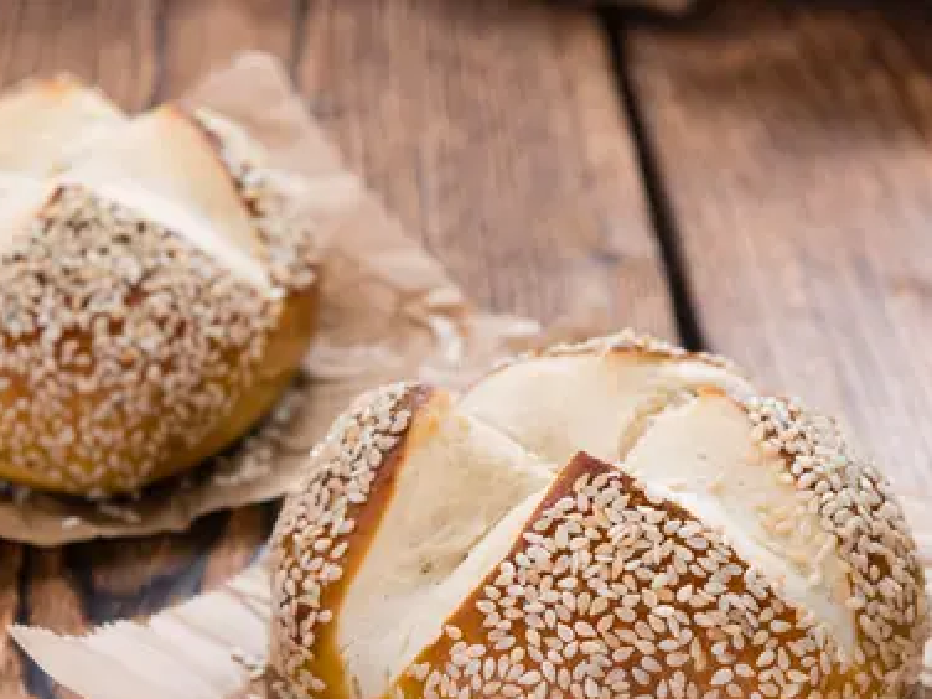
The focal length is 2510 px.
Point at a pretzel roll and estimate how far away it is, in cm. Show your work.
Position in the image: (598, 588)
Edge pixels: (276, 563), (925, 618)
Span in pixels = √((925 - 276)² + (618 - 563)²) = 651 px
Actual span ≈ 9.2 cm
Depth = focal length × actual span / span in pixels = 2510 × 9.2 / 651 = 35.5 cm
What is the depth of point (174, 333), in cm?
42.7
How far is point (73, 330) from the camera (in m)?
0.423
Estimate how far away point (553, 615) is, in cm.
34.7
